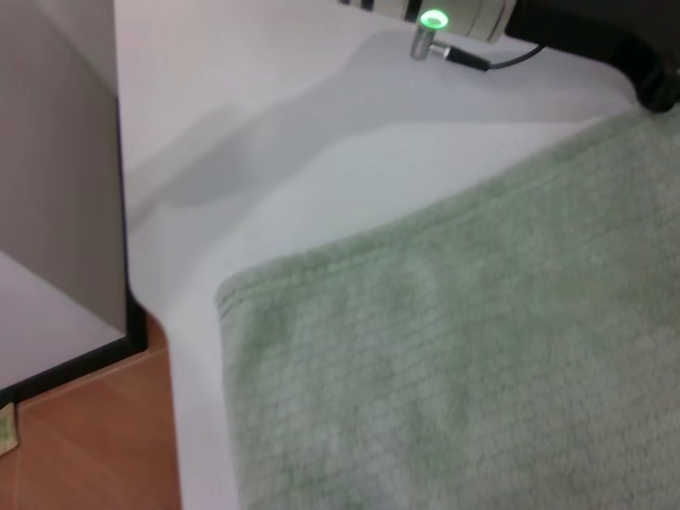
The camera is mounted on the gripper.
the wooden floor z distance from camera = 1.272 meters
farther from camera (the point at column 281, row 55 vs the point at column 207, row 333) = the point at column 281, row 55
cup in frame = nope
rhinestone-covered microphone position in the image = can't see any rhinestone-covered microphone
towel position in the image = column 478, row 352
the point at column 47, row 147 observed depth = 1.230 meters
